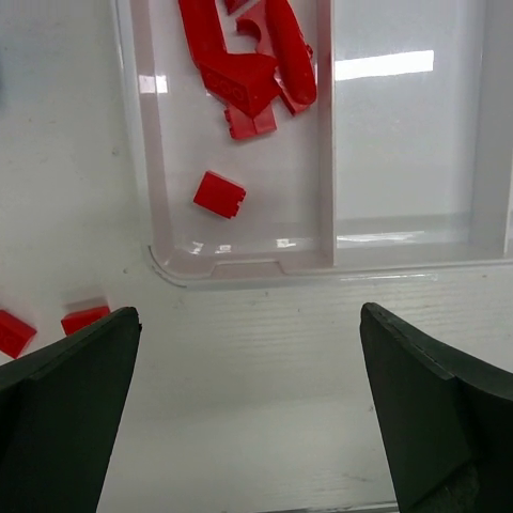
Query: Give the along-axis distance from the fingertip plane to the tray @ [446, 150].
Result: Roughly 96mm.
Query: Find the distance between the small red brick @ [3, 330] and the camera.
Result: Roughly 229mm.
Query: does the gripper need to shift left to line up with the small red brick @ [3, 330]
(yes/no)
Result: Yes.
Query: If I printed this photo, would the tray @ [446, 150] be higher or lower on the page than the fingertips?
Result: Higher.
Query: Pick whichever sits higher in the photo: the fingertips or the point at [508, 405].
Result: The fingertips.
